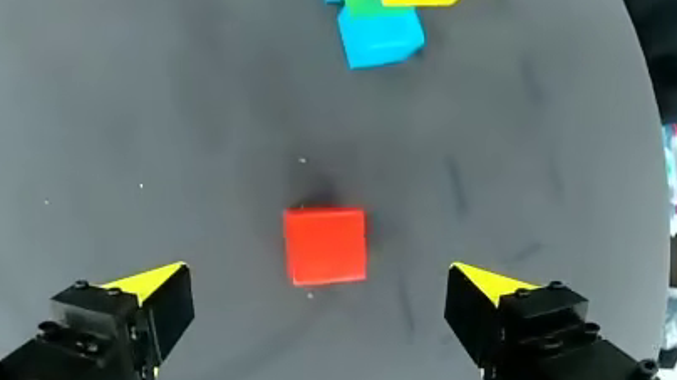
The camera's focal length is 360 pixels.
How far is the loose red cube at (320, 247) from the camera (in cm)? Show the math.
Actual size ≈ 3.3 cm
Edge pixels: (285, 247), (366, 247)
Size in the image = 366 − 285 = 81 px
Distance from the camera = focal length × actual size ÷ size in the image = 360 × 3.3 ÷ 81 = 14.7 cm
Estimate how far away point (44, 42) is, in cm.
14.3
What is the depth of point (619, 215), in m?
0.222
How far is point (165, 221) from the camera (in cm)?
15.2
